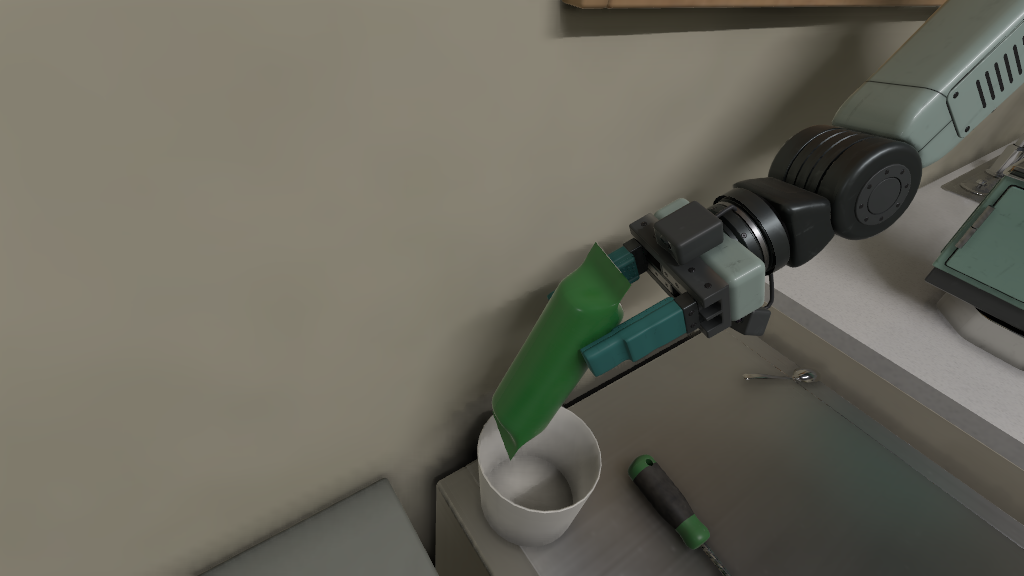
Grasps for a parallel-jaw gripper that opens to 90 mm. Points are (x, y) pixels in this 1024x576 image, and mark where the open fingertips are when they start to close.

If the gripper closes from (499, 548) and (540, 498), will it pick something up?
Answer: Yes

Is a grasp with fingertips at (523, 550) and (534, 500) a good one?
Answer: Yes

